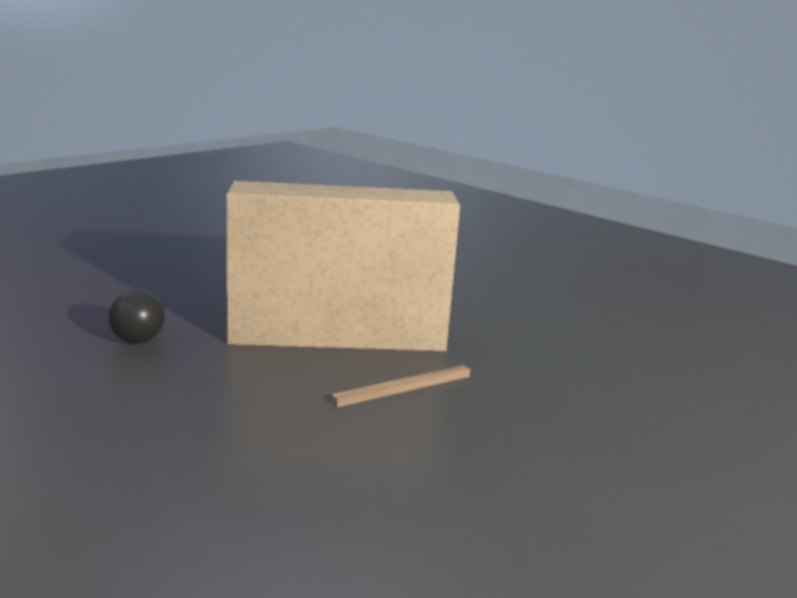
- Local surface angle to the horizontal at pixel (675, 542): 0°
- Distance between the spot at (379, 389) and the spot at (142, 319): 17.9 centimeters
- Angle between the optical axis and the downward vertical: 69°
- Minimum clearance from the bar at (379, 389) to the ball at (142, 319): 14.9 centimeters
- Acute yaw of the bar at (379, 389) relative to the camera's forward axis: 56°
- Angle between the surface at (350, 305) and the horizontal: 90°
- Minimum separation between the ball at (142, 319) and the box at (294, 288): 4.6 centimeters
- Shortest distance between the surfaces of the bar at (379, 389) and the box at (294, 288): 3.6 centimeters
